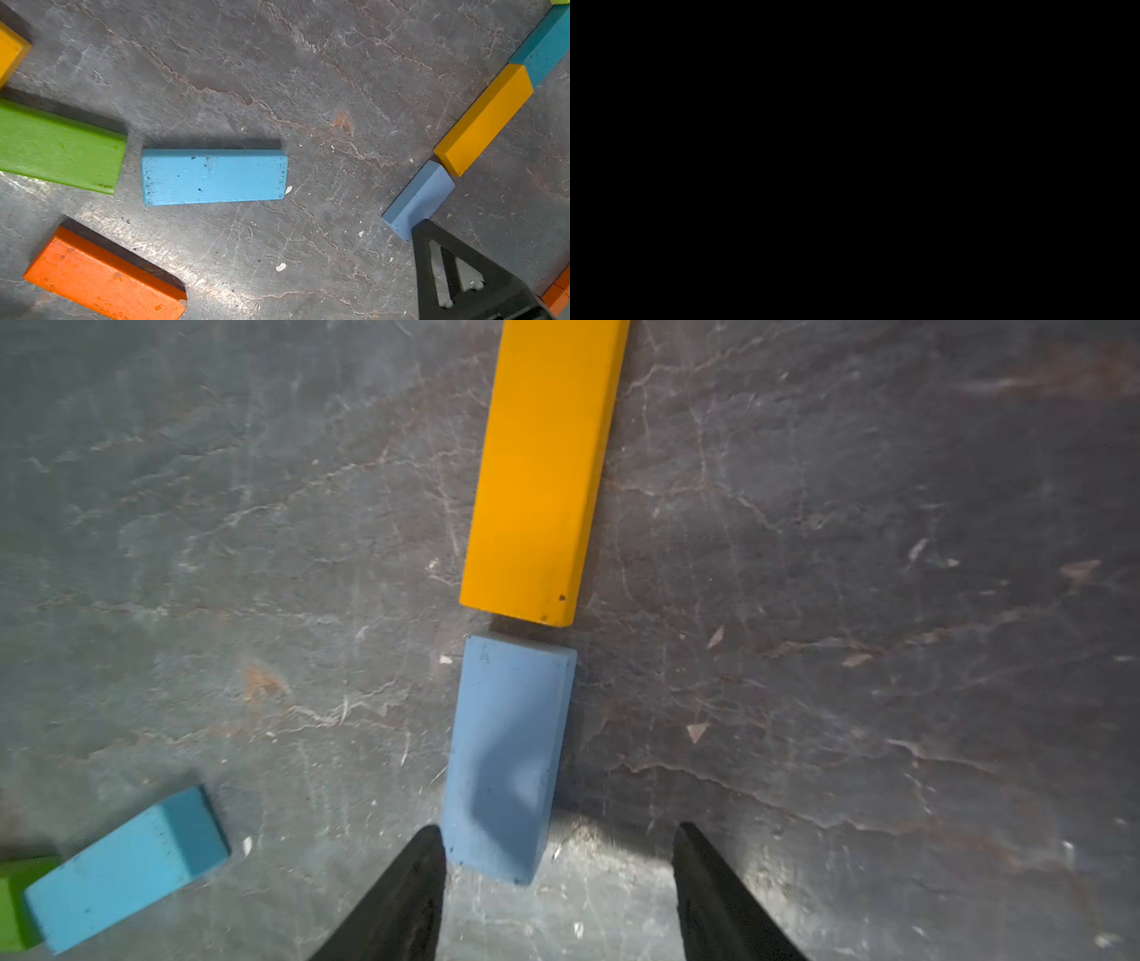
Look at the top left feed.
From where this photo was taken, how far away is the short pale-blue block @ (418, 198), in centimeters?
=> Depth: 27.2 cm.
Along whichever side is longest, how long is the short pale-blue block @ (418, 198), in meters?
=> 0.062 m.
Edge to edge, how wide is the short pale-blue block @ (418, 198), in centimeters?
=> Somewhere near 3.2 cm.
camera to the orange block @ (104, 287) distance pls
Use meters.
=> 0.202 m from the camera.
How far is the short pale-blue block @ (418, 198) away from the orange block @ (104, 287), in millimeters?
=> Close to 230 mm.
